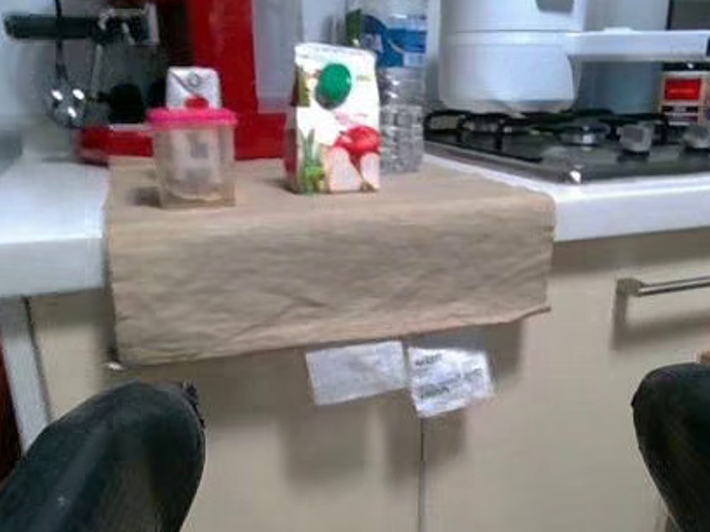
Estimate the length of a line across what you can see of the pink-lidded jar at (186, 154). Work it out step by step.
Real span ≈ 5.4 cm
Edges: (153, 155), (233, 153)
Apparent span = √((233 - 153)² + (155 - 153)²) = 80 px
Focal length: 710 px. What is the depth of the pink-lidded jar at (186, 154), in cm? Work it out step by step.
Distance from the camera = focal length · real span / apparent span = 710 · 5.4 / 80 = 47.9 cm
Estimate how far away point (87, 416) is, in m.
0.08
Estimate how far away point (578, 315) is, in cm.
59.5
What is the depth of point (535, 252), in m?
0.53
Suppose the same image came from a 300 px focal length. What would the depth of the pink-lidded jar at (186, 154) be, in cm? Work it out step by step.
Distance from the camera = focal length · real span / apparent span = 300 · 5.4 / 80 = 20.2 cm
